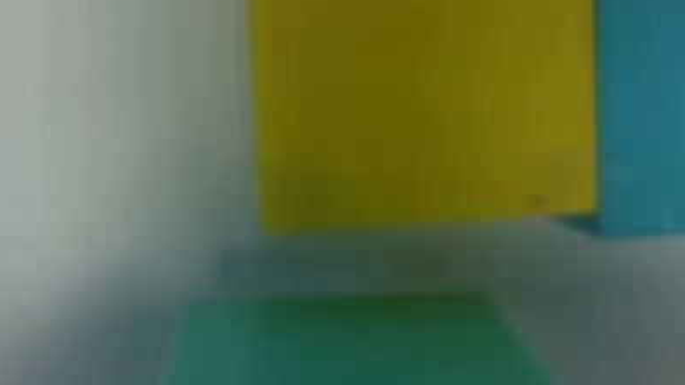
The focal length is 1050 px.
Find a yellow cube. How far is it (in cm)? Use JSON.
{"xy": [422, 0], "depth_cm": 11.9}
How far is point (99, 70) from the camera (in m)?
0.161
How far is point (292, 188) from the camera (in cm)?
11.8
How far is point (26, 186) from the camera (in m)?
0.161
